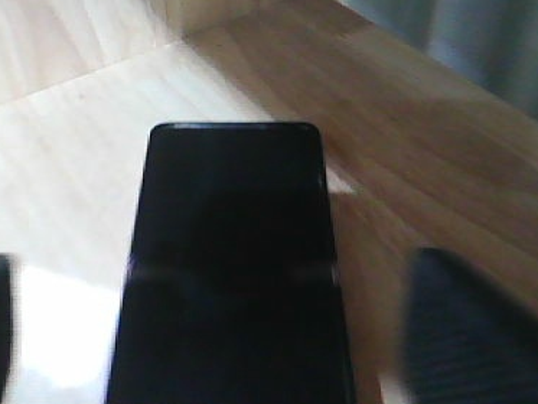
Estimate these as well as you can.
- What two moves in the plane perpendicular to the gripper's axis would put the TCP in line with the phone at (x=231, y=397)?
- right: 6mm / down: 86mm
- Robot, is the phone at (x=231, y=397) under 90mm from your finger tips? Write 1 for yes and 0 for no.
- 0
